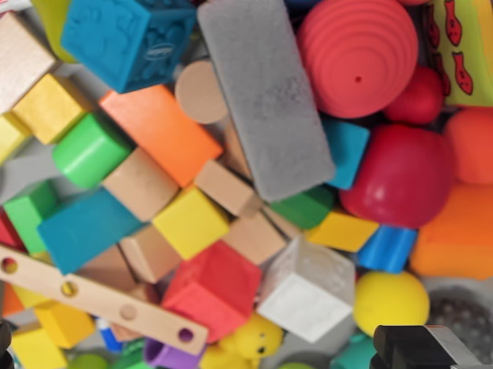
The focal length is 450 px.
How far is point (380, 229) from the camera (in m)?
0.357
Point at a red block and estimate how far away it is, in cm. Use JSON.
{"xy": [212, 289], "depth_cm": 34.4}
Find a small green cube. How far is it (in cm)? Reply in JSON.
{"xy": [35, 204], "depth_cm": 34.7}
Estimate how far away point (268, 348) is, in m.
0.393
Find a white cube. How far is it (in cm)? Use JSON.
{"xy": [308, 286], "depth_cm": 34.3}
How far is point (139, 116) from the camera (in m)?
0.343
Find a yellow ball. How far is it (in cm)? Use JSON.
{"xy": [388, 298], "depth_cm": 36.7}
